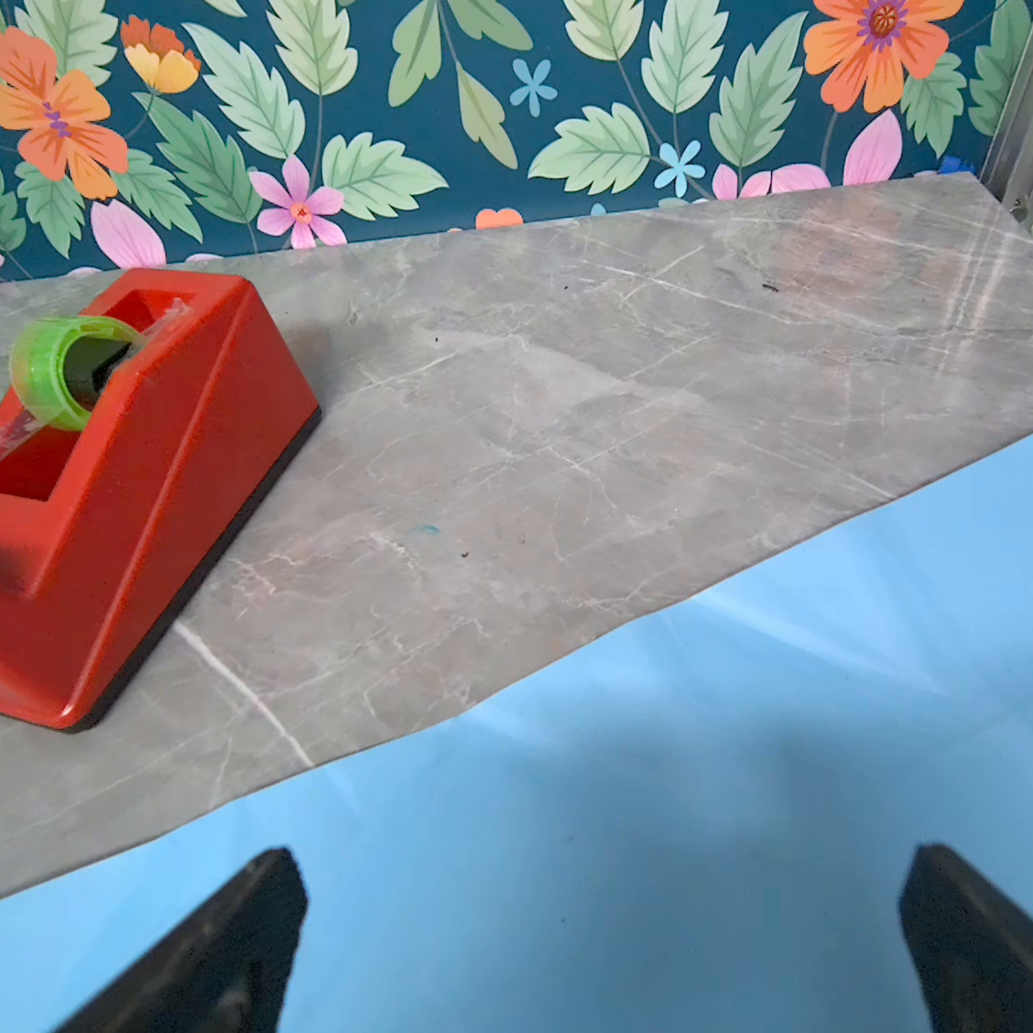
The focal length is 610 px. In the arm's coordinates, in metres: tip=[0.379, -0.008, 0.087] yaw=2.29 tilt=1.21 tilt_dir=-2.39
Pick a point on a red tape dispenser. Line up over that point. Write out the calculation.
Red tape dispenser: at (80, 499)
Where the gripper would land: (624, 967)
Gap right in the picture ≈ -0.160 m
Gap up in the picture ≈ 0.108 m
Picture right, in the arm's axes = (cos(yaw), sin(yaw)) = (cos(2.29), sin(2.29)) = (-0.659, 0.752)
Picture up, in the arm's axes = (-sin(yaw), cos(yaw)) = (-0.752, -0.659)
Move = gap right × picture right + gap up × picture up = -0.160 × (-0.659, 0.752) + 0.108 × (-0.752, -0.659) = (0.024, -0.191) m
Target = tip + move = (0.379, -0.008) + (0.024, -0.191) = (0.403, -0.199) m
Length of the move = √(0.024² + (-0.191)²) = 0.193 m
Lined up to begin with (within 0.02 m)? 0.193 ≥ 0.02, so no
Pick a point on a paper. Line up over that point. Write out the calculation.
Paper: at (821, 737)
Where the gripper would land: (624, 967)
Gap right in the picture ≈ 0.060 m
Gap up in the picture ≈ 0.051 m
Picture right, in the arm's axes = (cos(yaw), sin(yaw)) = (cos(2.29), sin(2.29)) = (-0.659, 0.752)
Picture up, in the arm's axes = (-sin(yaw), cos(yaw)) = (-0.752, -0.659)
Move = gap right × picture right + gap up × picture up = 0.060 × (-0.659, 0.752) + 0.051 × (-0.752, -0.659) = (-0.078, 0.012) m
Target = tip + move = (0.379, -0.008) + (-0.078, 0.012) = (0.301, 0.004) m
Length of the move = √((-0.078)² + 0.012²) = 0.079 m
Lined up to begin with (within 0.02 m)? 0.079 ≥ 0.02, so no
